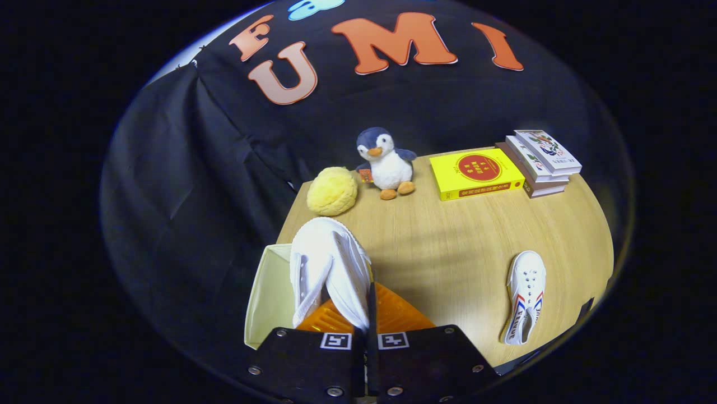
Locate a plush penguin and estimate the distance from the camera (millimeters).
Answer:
(387,163), 493 millimeters

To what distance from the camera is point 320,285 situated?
0.112 meters

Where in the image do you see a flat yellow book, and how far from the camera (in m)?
[476, 173], 0.444 m

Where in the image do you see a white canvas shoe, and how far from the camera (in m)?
(328,270), 0.119 m

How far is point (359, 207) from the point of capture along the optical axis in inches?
22.54

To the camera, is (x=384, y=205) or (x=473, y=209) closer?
(x=473, y=209)

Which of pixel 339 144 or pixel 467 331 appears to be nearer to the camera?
pixel 467 331

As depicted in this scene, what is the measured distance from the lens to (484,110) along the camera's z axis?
46.6cm

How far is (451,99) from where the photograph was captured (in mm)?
478

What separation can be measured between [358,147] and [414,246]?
32.9 centimetres

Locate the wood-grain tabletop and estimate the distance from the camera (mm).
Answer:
[448, 241], 388 mm

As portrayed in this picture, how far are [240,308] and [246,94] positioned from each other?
1.260m

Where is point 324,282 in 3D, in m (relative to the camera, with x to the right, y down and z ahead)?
(-0.027, 0.058, 0.115)

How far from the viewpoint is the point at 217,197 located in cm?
72.5

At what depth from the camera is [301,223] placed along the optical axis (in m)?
0.638

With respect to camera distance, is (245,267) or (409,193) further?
(245,267)

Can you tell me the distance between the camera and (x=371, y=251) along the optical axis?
0.449 m

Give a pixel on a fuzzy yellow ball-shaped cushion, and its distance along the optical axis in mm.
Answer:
(332, 191), 517 mm

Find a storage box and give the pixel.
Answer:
[269,291]

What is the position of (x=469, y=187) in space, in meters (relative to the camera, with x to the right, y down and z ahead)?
(0.277, -0.067, 0.423)

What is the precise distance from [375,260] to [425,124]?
1.900ft

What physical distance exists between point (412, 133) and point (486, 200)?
422 mm

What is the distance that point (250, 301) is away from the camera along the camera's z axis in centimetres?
27.0
